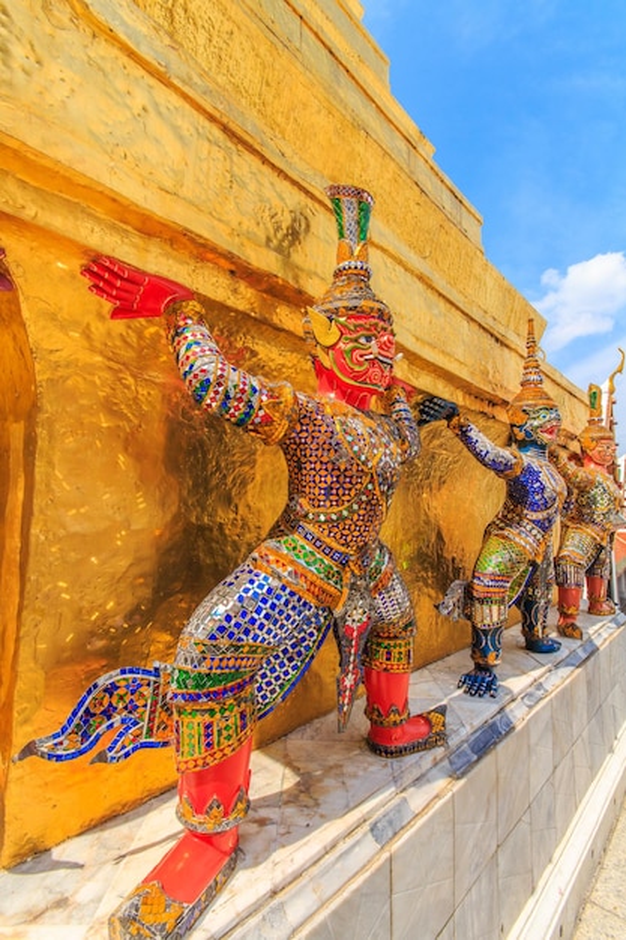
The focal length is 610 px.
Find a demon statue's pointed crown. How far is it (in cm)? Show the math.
Location: (349, 268)
Edge pixels: (331, 344), (356, 186)
Span in the image = sqrt((356 - 331)**2 + (344 - 186)**2) = 160 px
Real span ~ 37.0 cm
Depth = focal length * real span / span in the image = 610 * 37.0 / 160 = 141.1 cm
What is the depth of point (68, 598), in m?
1.260
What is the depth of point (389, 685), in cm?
154.6
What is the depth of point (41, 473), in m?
1.221
